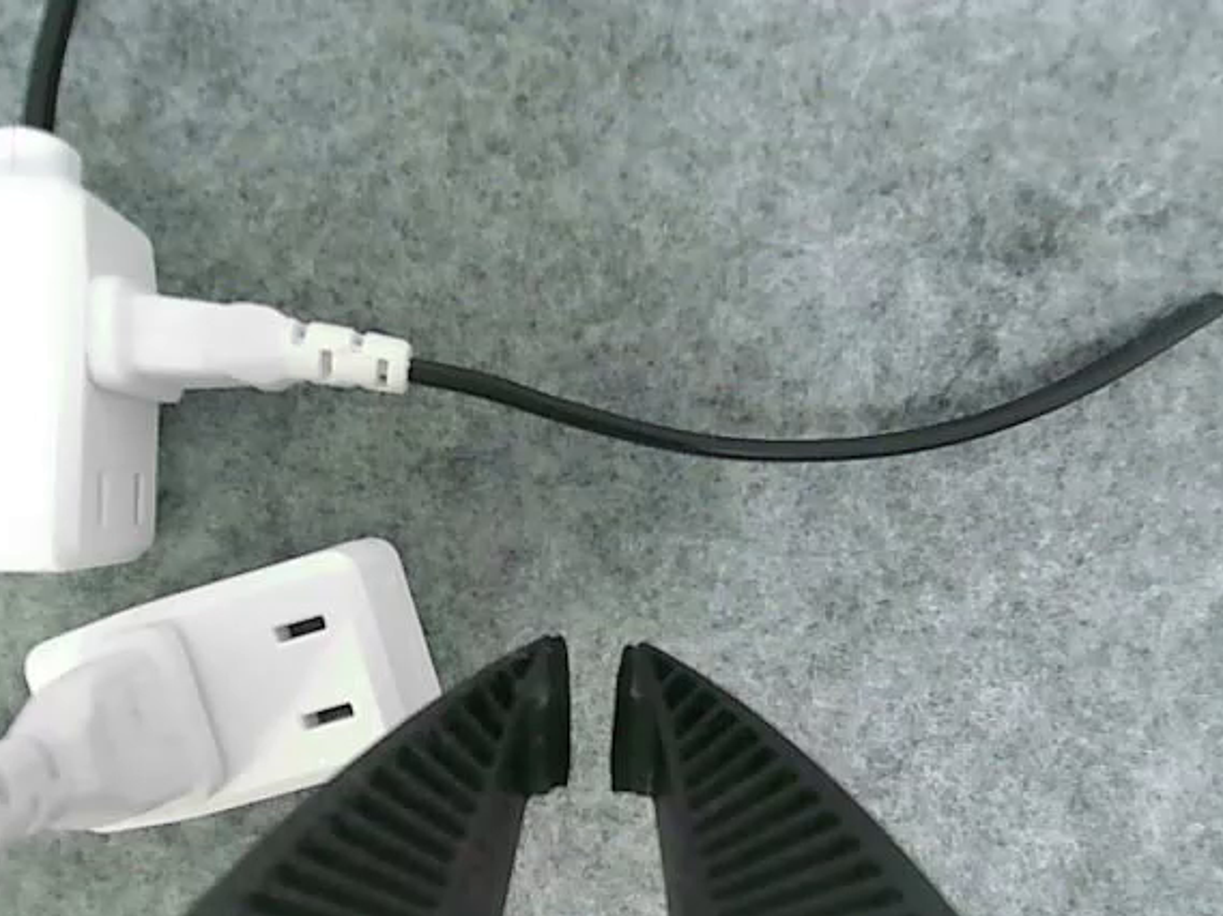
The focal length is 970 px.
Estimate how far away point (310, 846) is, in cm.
8.8
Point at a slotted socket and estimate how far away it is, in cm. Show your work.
Position in the image: (265, 656)
Endpoints: (204, 585), (268, 799)
Size in pixels = √((268 - 204)² + (799 - 585)²) = 223 px
Real size ≈ 3.0 cm
Distance from the camera = focal length · real size / size in pixels = 970 · 3.0 / 223 = 13.0 cm
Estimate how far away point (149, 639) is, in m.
0.123
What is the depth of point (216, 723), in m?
0.127
